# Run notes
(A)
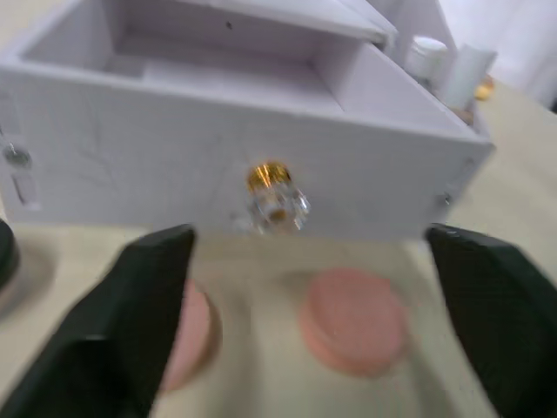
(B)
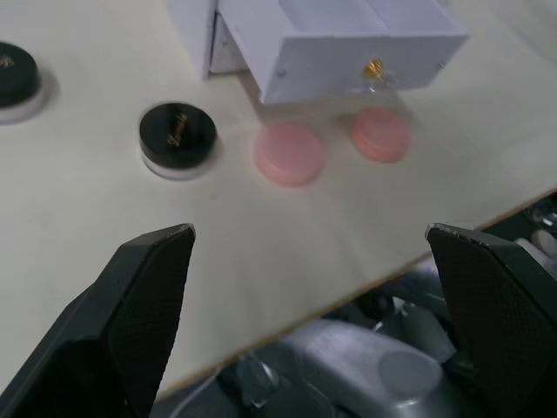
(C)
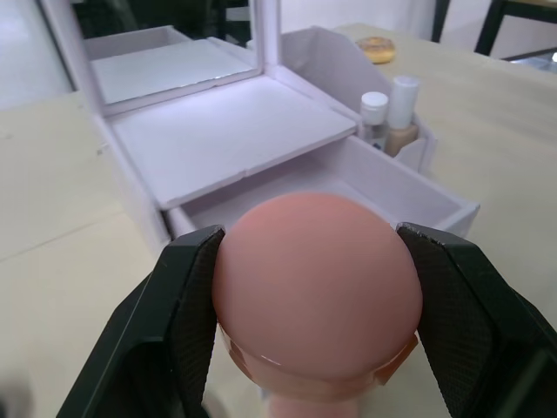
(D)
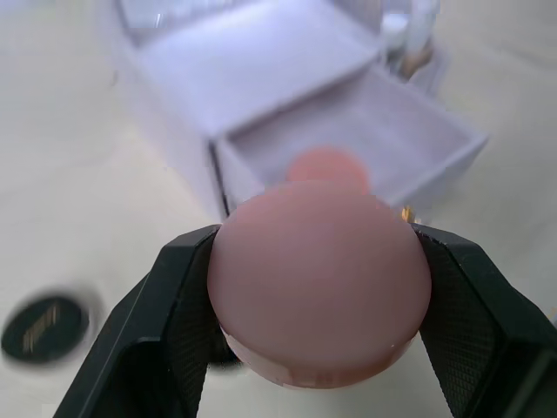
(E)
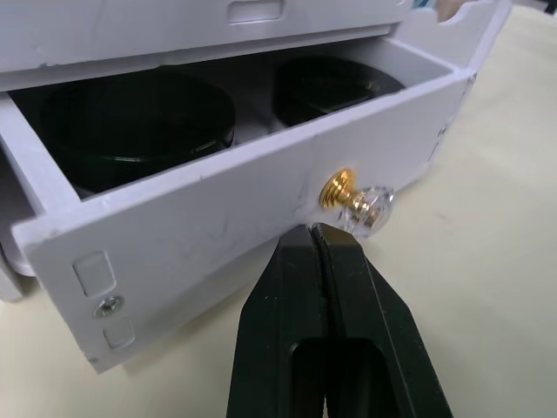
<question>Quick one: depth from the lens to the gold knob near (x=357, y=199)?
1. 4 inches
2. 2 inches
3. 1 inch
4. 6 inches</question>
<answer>1. 4 inches</answer>
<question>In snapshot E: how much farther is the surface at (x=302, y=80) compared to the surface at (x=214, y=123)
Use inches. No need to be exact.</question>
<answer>1 inch</answer>
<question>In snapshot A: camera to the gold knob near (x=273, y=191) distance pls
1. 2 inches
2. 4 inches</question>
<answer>2. 4 inches</answer>
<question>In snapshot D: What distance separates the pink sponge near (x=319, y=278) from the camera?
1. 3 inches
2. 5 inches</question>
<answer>1. 3 inches</answer>
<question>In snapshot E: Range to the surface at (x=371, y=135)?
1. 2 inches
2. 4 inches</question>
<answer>2. 4 inches</answer>
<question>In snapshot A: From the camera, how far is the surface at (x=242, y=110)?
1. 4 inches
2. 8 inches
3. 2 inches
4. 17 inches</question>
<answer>1. 4 inches</answer>
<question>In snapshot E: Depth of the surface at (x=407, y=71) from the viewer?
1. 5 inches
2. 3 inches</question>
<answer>1. 5 inches</answer>
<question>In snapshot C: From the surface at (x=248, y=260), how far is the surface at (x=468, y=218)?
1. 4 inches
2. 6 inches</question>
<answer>2. 6 inches</answer>
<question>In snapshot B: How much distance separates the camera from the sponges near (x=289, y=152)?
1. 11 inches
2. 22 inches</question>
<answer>1. 11 inches</answer>
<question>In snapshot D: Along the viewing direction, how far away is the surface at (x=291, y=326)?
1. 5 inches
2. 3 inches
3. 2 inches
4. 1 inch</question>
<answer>2. 3 inches</answer>
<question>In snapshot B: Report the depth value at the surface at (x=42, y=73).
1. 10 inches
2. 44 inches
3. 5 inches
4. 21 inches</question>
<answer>1. 10 inches</answer>
